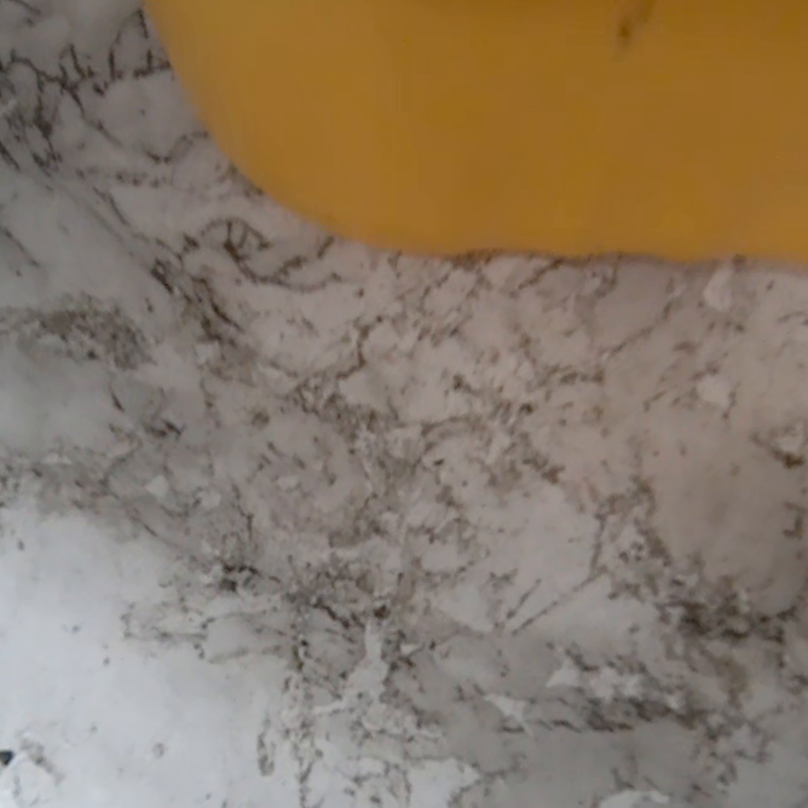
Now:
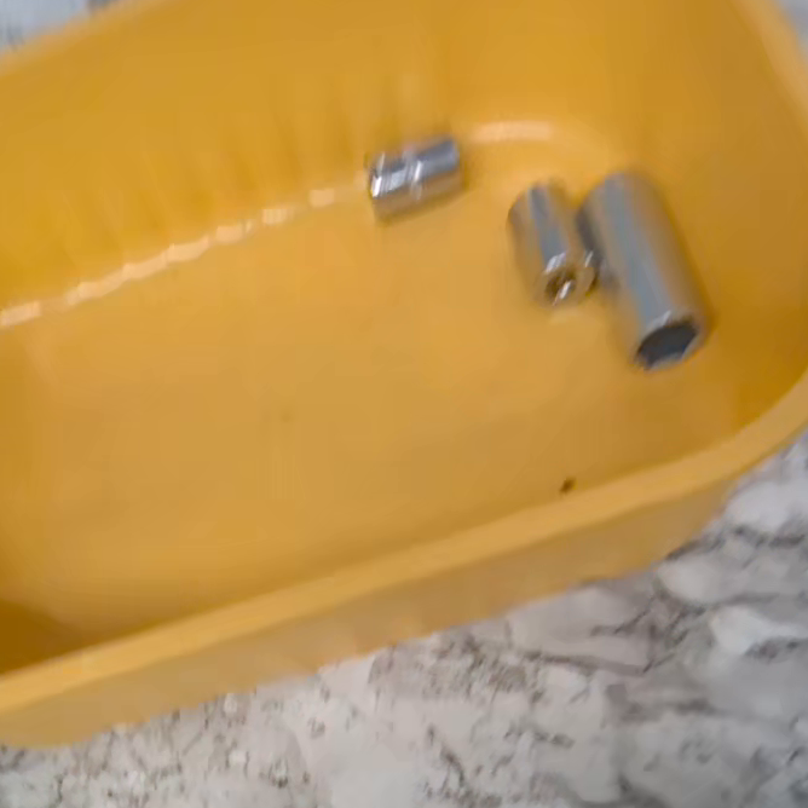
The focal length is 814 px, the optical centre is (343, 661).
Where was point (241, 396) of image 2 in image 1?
out of view
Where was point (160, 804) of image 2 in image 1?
[551, 430]
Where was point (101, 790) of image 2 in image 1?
[441, 371]
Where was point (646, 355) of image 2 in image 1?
out of view
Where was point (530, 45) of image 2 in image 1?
out of view
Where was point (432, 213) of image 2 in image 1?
out of view
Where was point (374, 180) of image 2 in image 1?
out of view
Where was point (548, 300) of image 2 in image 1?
out of view
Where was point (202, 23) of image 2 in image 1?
out of view
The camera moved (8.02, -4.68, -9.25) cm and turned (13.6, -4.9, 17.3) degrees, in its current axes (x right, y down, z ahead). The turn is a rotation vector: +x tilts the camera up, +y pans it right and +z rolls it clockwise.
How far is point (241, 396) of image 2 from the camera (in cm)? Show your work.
Same point in image 1: out of view, so can't triangulate
Depth by eye ≈ 23.8 cm
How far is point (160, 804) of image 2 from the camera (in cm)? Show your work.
Same point in image 1: (551, 430)
Lens distortion: small, but non-square pixels can throw off triangulation
Depth by eye ≈ 21.0 cm
